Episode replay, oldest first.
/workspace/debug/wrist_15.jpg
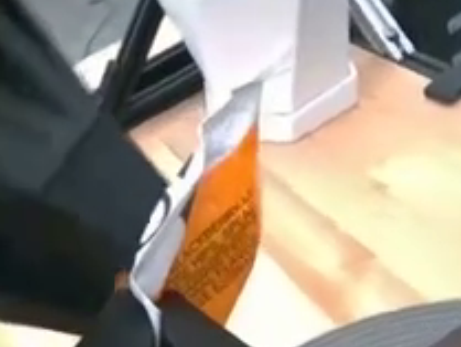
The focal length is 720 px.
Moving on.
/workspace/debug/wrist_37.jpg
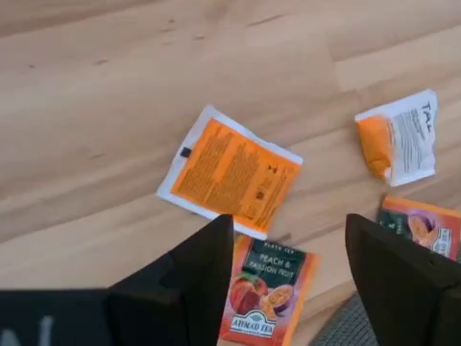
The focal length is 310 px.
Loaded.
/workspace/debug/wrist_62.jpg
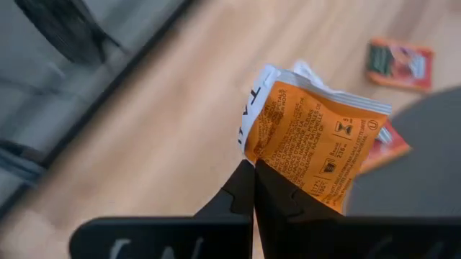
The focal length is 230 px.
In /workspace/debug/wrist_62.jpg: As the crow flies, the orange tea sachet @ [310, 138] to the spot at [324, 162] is 13 millimetres.
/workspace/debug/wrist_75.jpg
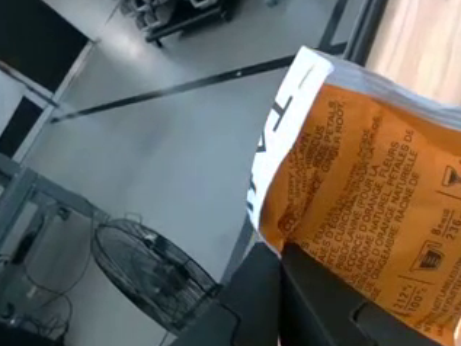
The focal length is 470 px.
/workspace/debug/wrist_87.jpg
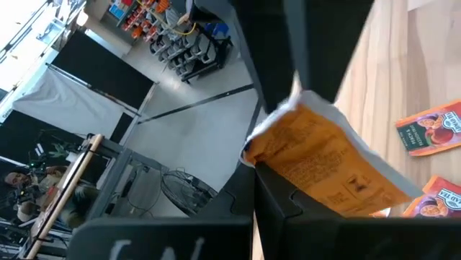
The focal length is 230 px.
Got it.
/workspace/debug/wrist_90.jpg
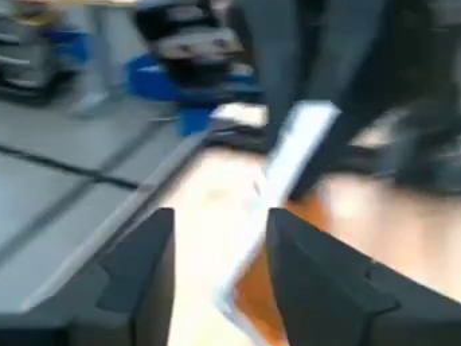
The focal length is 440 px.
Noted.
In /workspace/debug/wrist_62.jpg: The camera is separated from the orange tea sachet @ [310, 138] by 107 millimetres.
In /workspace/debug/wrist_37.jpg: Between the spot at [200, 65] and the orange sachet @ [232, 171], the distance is 72 millimetres.
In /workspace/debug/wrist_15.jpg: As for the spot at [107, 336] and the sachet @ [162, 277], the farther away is the sachet @ [162, 277].
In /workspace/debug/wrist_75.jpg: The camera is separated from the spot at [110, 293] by 2317 millimetres.
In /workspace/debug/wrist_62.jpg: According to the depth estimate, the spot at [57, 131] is 291 millimetres from the camera.
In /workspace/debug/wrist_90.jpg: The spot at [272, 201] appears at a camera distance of 131 millimetres.
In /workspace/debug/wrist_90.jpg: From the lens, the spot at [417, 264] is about 578 millimetres away.
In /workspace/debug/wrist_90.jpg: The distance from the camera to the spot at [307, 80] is 157 millimetres.
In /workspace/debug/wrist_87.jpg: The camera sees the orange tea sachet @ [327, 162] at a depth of 106 millimetres.
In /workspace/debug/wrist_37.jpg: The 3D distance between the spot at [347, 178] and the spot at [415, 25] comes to 131 millimetres.
